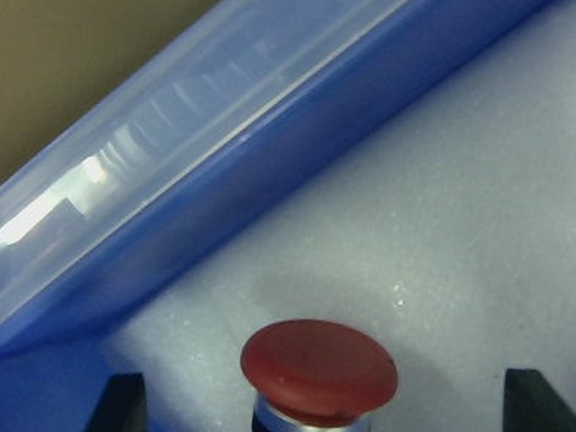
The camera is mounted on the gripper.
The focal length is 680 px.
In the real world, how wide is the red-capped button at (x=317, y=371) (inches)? 1.5
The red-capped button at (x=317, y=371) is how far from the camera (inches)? 6.4
